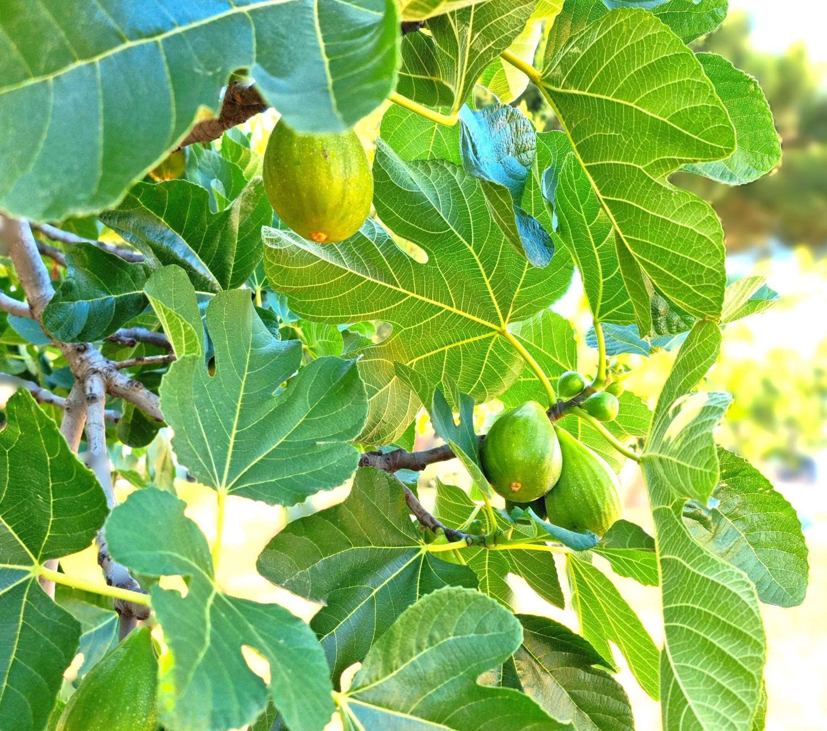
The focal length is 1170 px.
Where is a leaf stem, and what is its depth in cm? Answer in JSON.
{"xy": [92, 586], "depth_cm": 49.3}
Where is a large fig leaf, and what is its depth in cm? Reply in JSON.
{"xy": [641, 147], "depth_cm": 53.0}
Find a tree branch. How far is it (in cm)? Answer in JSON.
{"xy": [104, 482], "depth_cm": 63.1}
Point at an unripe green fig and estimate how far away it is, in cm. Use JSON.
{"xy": [317, 182], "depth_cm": 51.2}
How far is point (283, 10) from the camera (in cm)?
43.4
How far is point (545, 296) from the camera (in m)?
0.680
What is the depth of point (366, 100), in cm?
39.9
